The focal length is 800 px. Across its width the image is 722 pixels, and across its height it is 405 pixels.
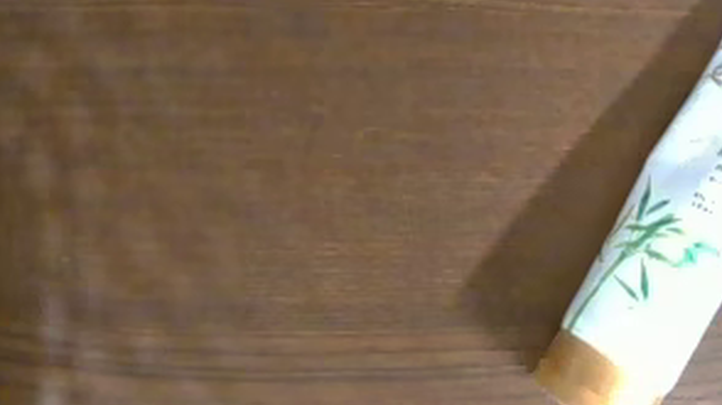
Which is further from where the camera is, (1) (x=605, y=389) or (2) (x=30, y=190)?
(2) (x=30, y=190)

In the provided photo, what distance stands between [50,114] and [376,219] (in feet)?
0.500

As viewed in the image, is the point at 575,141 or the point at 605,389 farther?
the point at 575,141

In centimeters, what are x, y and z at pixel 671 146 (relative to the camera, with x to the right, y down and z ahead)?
(13.1, -2.4, 32.9)

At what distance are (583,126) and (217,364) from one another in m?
0.193

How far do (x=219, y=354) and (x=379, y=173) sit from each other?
106 millimetres

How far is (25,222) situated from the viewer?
362mm

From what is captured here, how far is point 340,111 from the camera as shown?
35.3 centimetres

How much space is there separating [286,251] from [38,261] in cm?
11.0

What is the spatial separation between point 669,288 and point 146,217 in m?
0.223

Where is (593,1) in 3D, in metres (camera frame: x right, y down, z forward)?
(0.104, -0.090, 0.345)

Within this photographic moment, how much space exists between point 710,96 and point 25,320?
312 millimetres

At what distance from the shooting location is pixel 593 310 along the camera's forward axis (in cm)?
31.7

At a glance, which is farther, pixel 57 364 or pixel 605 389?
pixel 57 364

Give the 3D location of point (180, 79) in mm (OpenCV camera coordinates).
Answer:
(-79, -55, 356)

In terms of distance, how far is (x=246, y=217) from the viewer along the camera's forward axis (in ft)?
1.172

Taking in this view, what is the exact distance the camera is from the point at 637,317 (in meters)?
0.310

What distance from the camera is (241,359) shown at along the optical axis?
0.360 meters

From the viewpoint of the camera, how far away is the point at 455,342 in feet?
1.165

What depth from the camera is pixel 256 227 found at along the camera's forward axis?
1.172 ft

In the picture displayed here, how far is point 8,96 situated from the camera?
36.0cm
